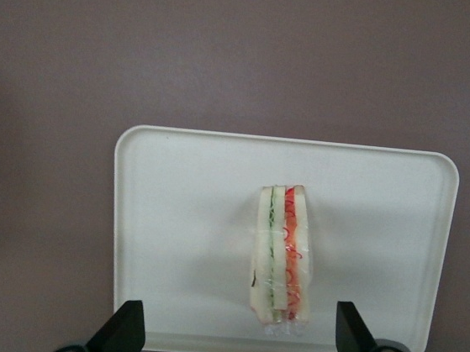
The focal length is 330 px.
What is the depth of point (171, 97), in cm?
35.1
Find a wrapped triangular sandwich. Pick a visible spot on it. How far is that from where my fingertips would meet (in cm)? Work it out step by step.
Where the fingertips would meet: at (242, 305), depth ≈ 16.3 cm
Wrapped triangular sandwich: at (282, 251), depth ≈ 31.5 cm
Ahead = object depth - fingertip depth = 31.5 - 16.3 = 15.2 cm
Right of the fingertips ≈ 2.7 cm
Down from the fingertips ≈ -0.3 cm
Distance = sqrt(ahead^2 + right^2 + down^2) = sqrt(15.2^2 + 2.7^2 + (-0.3)^2) = 15.4 cm
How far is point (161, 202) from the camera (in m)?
0.37
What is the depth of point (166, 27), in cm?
33.8
